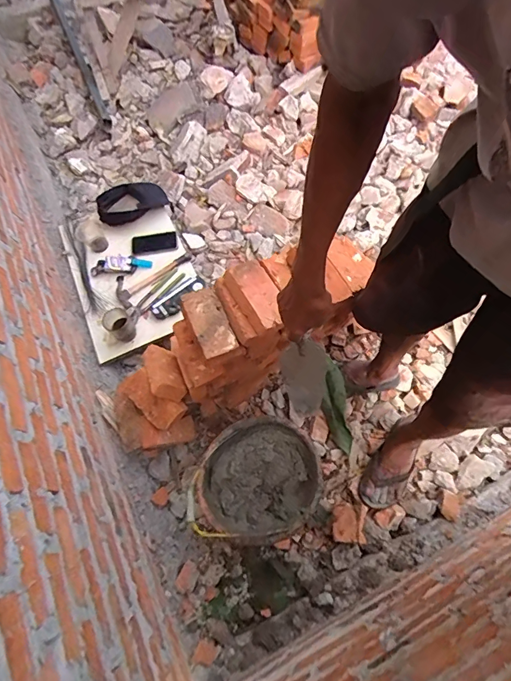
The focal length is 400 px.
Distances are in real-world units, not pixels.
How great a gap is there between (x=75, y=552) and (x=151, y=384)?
14.46 inches

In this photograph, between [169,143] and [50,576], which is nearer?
[50,576]

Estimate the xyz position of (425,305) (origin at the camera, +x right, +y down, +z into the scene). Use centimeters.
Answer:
(32.4, -6.8, 75.5)

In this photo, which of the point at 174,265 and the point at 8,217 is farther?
the point at 174,265

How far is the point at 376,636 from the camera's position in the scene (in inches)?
29.09

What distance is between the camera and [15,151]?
4.401ft

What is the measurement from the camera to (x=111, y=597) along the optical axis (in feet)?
2.420

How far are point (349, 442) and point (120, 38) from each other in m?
1.721

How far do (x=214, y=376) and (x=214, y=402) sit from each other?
0.633 feet

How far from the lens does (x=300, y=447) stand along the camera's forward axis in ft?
3.190

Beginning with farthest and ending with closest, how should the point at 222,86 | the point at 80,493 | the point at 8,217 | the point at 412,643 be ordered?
the point at 222,86 → the point at 8,217 → the point at 80,493 → the point at 412,643

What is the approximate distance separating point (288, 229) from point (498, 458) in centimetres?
93.0

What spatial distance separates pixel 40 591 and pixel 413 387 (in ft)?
3.236

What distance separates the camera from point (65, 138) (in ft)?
5.013

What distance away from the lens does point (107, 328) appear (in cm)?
111.2

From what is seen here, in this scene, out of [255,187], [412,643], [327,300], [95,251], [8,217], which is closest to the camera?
[327,300]

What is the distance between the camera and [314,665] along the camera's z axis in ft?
2.498

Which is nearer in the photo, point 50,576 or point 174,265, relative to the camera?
point 50,576

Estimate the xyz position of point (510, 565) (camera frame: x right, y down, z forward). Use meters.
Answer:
(0.436, 0.381, 0.701)

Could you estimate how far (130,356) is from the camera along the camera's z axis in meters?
1.209

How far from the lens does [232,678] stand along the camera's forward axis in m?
0.894

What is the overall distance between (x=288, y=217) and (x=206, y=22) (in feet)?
3.539

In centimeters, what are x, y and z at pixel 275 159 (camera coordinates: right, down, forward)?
(7.8, -69.5, 150.3)
